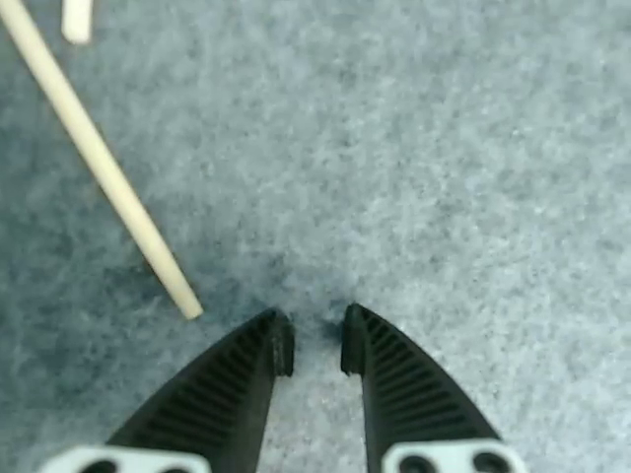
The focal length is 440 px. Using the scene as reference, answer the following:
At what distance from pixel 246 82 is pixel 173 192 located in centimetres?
3.3

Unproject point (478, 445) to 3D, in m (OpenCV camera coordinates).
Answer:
(0.026, 0.035, 0.075)

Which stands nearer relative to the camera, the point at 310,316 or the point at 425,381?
the point at 425,381

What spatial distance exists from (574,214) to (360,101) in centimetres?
6.5

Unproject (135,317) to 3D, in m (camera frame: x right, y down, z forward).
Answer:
(-0.048, 0.020, 0.113)

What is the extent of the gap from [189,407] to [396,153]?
76 millimetres

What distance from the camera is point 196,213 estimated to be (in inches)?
4.40

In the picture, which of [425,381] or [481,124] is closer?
[425,381]

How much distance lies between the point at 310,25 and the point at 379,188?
44 mm

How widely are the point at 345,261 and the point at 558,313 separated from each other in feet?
0.198

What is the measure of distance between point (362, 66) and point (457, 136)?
0.030 metres

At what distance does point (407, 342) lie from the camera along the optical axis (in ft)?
0.341

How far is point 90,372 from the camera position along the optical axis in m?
0.112

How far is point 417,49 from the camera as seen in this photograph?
0.112 meters

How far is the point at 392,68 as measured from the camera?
112 millimetres

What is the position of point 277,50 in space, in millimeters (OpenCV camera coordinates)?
(-12, -46, 109)

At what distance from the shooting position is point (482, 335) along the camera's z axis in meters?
0.121

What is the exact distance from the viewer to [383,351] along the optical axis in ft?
0.335

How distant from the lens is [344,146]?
0.372 feet

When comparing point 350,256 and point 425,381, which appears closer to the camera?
point 425,381

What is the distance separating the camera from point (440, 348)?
0.121 m
